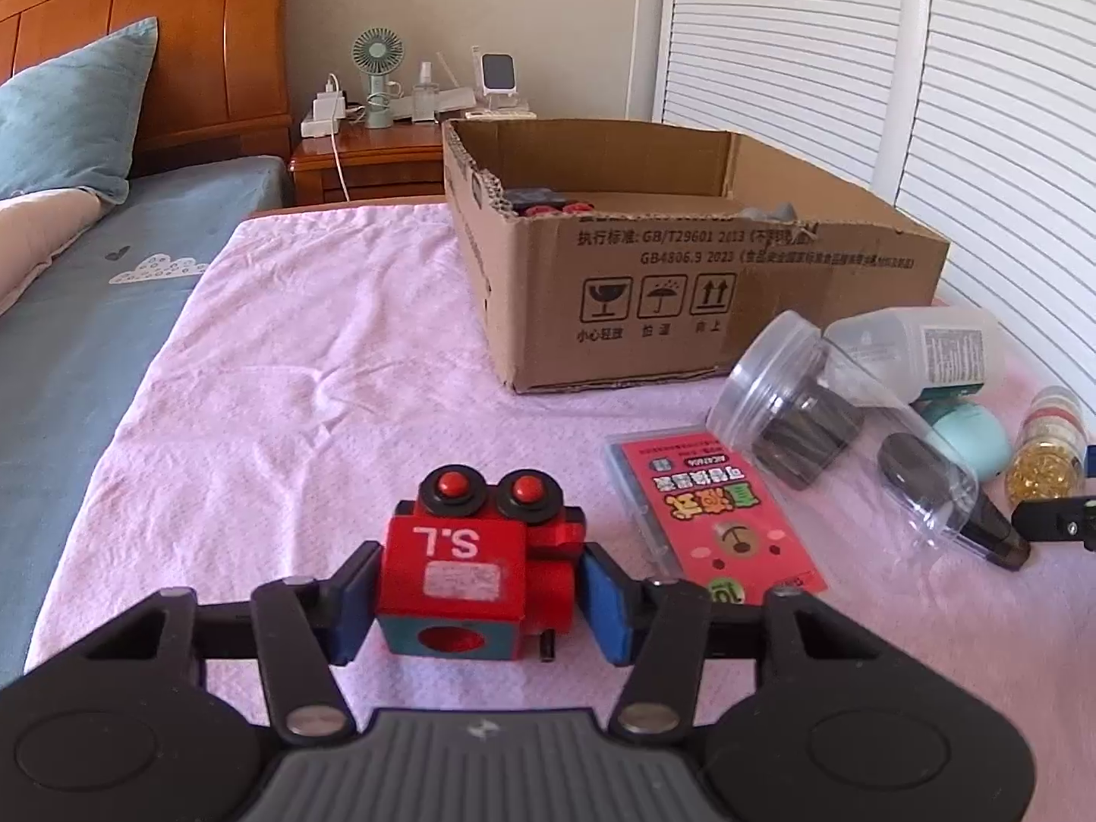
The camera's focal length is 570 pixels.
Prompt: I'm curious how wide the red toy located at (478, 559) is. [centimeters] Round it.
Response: 5 cm

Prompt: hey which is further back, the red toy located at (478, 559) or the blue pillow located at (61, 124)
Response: The blue pillow

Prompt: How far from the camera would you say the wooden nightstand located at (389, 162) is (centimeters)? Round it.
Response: 84 cm

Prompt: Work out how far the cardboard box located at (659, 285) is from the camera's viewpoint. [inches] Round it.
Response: 8 in

